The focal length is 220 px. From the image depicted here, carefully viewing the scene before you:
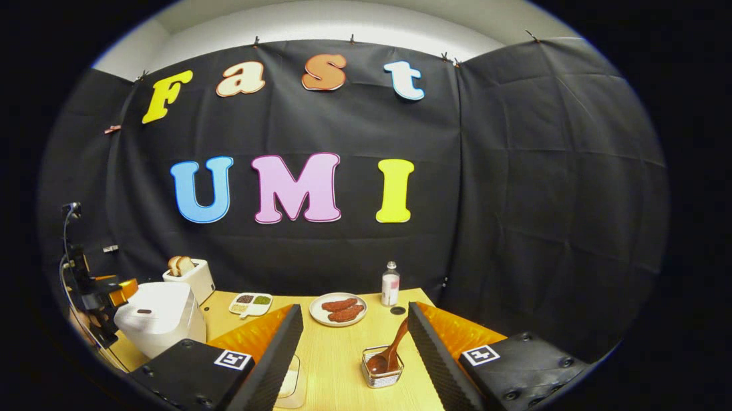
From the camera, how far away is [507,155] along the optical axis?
788mm

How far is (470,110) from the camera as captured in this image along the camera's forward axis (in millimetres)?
965

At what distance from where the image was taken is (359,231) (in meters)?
0.91

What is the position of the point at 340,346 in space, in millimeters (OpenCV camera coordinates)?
(-63, 451, 475)

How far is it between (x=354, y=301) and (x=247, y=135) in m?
0.86

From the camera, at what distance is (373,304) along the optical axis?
70.9 centimetres

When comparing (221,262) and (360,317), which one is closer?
(360,317)

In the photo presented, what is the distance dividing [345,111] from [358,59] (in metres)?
0.39

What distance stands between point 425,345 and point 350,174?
0.83 metres

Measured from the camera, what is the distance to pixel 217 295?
0.66 metres

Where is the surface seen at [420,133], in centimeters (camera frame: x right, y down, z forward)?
(26.7, -39.4, 96.2)

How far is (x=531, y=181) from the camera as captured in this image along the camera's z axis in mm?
683

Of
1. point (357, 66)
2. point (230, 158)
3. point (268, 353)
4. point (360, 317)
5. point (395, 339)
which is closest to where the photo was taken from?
point (268, 353)

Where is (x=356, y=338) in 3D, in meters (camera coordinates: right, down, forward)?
(-0.019, 0.444, 0.515)

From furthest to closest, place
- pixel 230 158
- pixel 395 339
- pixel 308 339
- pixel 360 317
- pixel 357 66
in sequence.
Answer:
1. pixel 357 66
2. pixel 230 158
3. pixel 360 317
4. pixel 308 339
5. pixel 395 339

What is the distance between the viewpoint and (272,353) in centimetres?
7.2

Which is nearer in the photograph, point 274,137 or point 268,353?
point 268,353

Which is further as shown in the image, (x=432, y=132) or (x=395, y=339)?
(x=432, y=132)

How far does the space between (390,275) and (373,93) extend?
0.90 meters

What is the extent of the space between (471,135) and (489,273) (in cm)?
78.7

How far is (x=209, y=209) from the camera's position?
73.3 cm

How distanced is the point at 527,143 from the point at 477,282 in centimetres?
76.4

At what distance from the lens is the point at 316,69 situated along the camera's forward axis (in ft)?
2.64
